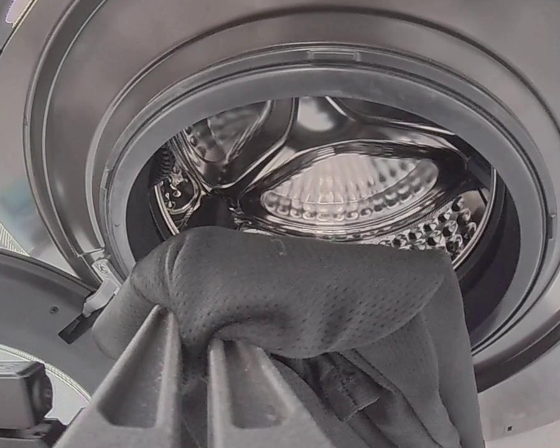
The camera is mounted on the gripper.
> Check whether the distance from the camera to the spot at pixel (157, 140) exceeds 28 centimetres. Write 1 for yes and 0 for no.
0
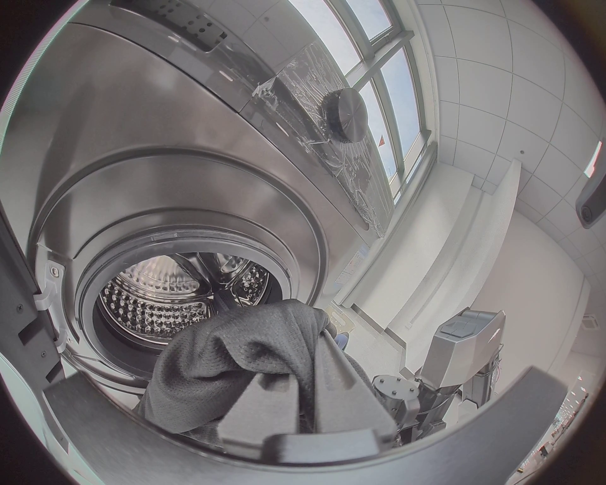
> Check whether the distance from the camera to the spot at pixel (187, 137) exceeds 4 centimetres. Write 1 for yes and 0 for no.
1
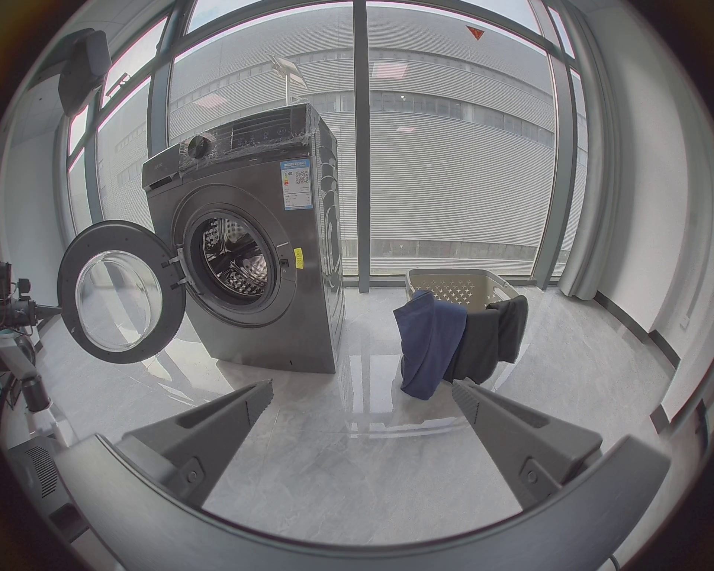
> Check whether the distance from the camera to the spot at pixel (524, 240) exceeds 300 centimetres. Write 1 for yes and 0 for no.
0
